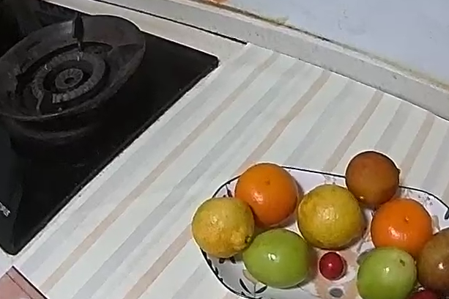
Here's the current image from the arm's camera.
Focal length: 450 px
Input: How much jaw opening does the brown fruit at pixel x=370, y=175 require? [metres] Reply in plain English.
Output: Measured across, the brown fruit at pixel x=370, y=175 comes to 0.055m.
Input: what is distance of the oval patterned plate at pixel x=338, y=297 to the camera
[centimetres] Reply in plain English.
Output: The estimated depth of the oval patterned plate at pixel x=338, y=297 from the camera is 40.7cm.
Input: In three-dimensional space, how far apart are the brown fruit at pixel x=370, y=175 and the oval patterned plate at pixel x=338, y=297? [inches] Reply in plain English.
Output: Measured in 3D, the distance from the brown fruit at pixel x=370, y=175 to the oval patterned plate at pixel x=338, y=297 is 4.8in.
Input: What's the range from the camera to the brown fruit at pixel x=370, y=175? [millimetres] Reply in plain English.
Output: In camera coordinates, the brown fruit at pixel x=370, y=175 has a depth of 421mm.
